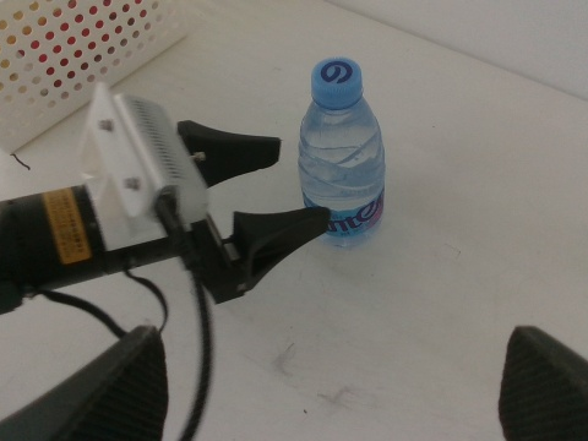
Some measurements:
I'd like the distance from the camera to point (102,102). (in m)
0.275
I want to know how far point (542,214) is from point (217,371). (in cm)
30.2
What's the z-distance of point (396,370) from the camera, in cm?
40.9
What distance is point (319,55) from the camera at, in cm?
60.4
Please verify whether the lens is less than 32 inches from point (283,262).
yes
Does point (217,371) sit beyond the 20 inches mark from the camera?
no
